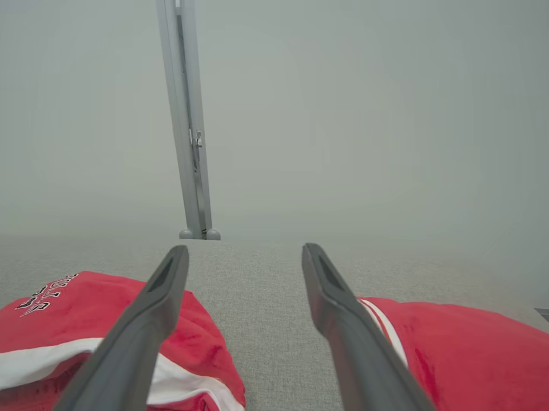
Can you measure point 30,286 to the garment @ 94,320 in centimeters? -> That's roughly 21.1 cm.
Distance of point 87,278 relative to point 177,221 in centimeters? -> ~52.1 cm
camera to the garment @ 94,320 distance pls
[centimeters] -> The depth is 20.0 cm.
